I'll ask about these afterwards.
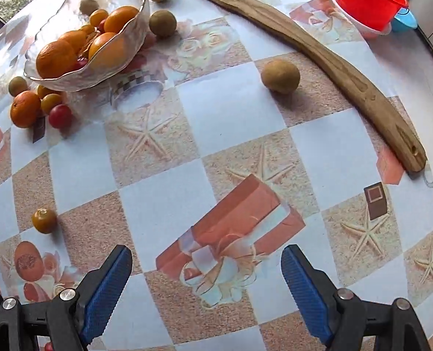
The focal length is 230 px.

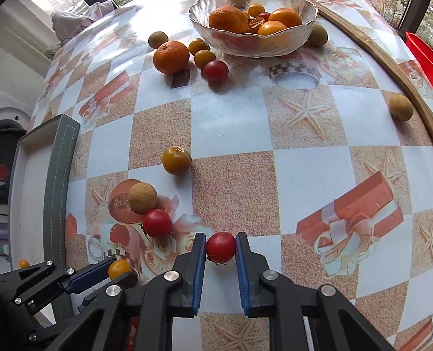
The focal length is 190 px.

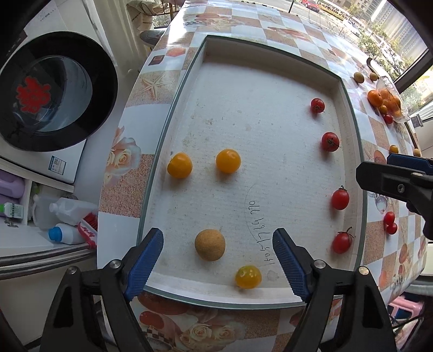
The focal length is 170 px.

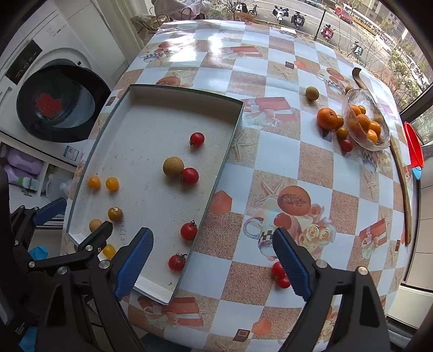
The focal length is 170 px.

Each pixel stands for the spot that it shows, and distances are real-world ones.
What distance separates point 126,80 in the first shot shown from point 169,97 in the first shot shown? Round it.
5 cm
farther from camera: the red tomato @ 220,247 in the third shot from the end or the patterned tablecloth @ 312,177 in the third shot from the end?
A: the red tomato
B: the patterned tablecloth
B
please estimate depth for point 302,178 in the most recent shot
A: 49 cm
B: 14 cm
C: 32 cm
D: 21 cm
D
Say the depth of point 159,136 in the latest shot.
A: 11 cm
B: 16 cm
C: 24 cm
C
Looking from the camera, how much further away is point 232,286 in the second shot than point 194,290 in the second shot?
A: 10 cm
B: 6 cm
B
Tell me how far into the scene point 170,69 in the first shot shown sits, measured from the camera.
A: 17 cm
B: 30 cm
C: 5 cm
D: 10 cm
A
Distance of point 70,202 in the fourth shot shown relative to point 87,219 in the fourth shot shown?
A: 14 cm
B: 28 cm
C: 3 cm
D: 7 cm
D
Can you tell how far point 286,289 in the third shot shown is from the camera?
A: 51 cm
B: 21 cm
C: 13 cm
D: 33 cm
C
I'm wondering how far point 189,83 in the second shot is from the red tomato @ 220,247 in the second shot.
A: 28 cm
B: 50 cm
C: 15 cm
C
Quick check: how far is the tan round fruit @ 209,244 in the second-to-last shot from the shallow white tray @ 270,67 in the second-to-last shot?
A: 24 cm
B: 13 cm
A
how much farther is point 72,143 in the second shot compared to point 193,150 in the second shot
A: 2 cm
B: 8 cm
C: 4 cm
C
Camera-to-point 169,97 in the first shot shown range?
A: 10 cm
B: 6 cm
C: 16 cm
C
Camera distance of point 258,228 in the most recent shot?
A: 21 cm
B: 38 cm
A
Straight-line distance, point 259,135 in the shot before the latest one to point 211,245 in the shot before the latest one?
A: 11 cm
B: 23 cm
A
